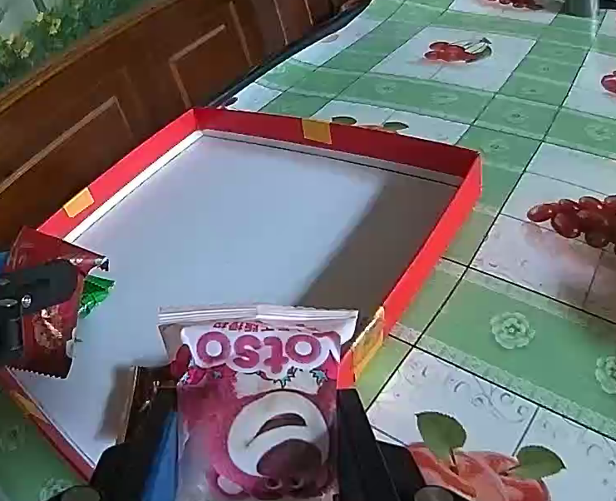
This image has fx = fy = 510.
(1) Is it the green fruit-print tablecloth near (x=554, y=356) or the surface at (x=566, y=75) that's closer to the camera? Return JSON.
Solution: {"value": "green fruit-print tablecloth near (x=554, y=356)"}
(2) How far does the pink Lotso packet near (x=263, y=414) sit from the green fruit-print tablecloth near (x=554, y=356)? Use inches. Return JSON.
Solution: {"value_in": 6.6}
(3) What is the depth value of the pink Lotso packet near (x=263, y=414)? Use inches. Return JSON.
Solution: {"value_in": 4.2}
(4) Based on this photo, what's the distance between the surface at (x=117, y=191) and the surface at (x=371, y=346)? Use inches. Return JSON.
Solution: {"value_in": 10.3}
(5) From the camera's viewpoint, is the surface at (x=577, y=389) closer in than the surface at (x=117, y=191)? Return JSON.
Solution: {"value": true}
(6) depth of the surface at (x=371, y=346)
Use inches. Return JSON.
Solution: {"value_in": 8.9}
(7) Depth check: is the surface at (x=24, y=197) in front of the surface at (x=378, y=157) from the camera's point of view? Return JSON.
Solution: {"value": false}
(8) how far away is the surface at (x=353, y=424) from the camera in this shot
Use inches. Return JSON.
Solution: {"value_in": 3.9}
